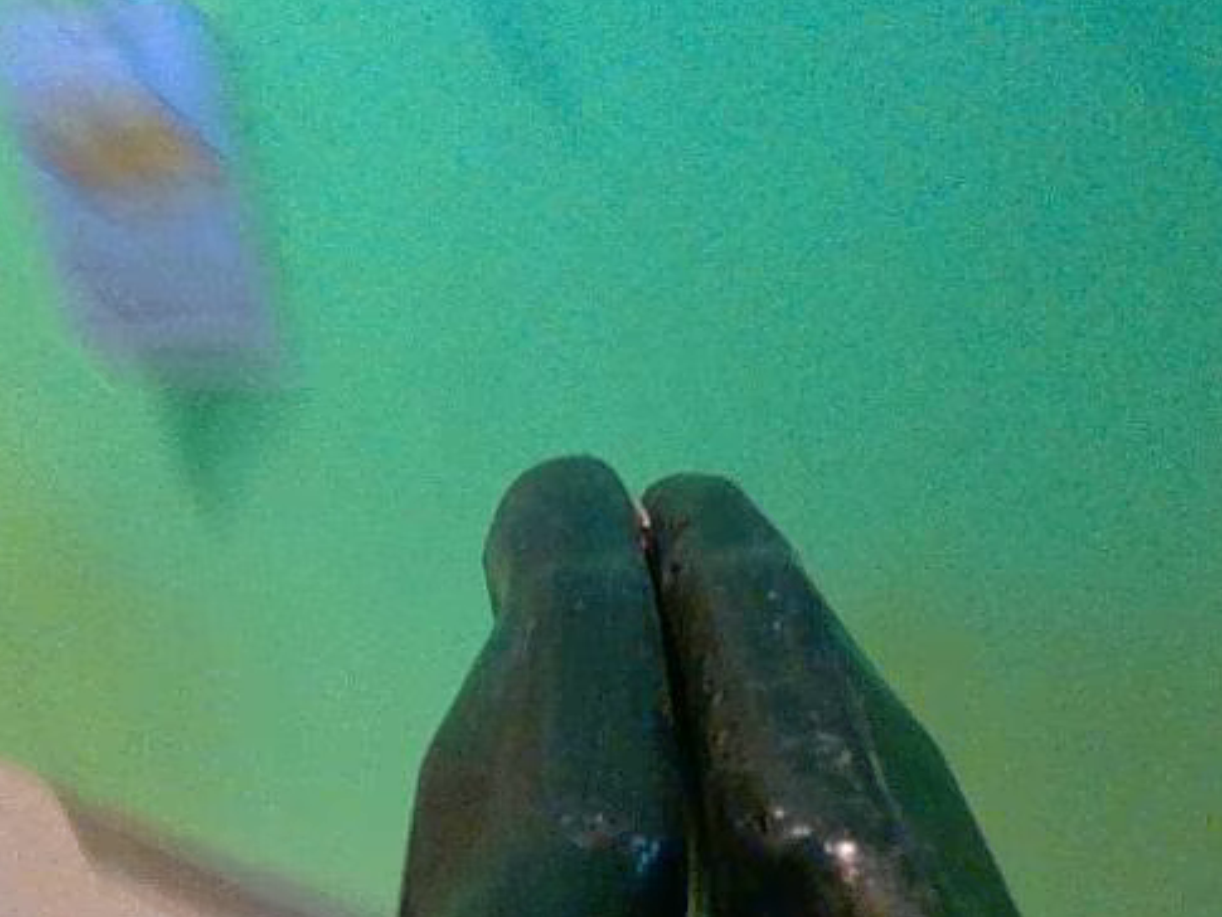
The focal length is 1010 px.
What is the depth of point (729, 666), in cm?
6.8
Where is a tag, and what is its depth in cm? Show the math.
Position in the image: (112, 79)
Edge pixels: (85, 2), (202, 377)
Size in the image = sqrt((202 - 85)^2 + (377 - 2)^2) = 393 px
True size: about 10.0 cm
Depth = focal length * true size / size in the image = 1010 * 10.0 / 393 = 25.7 cm
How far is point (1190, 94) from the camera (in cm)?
15.5
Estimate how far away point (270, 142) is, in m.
0.240
